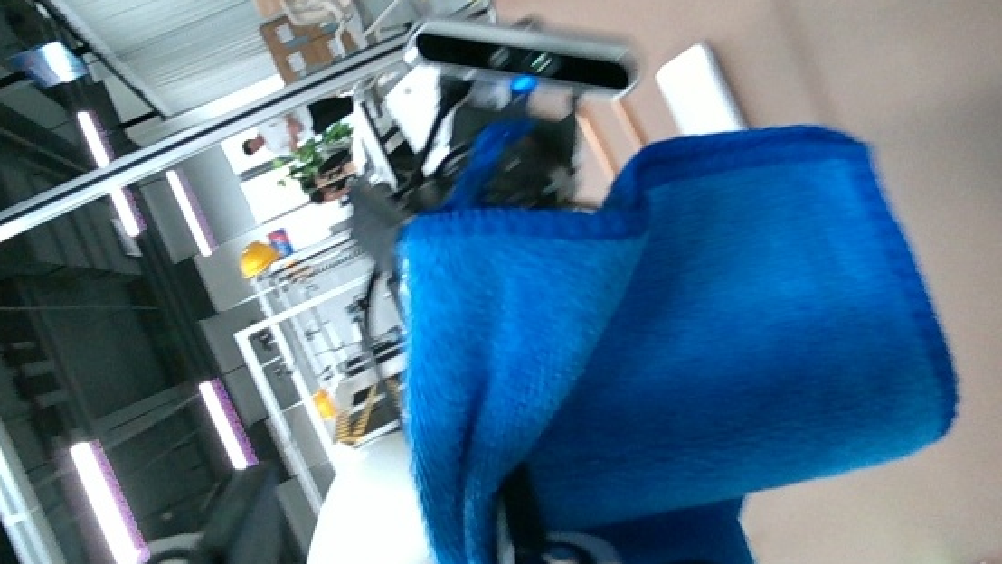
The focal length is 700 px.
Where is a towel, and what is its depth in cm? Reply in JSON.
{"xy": [695, 329], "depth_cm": 15.2}
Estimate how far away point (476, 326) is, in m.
0.14
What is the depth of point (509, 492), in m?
0.14
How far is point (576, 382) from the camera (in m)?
0.15
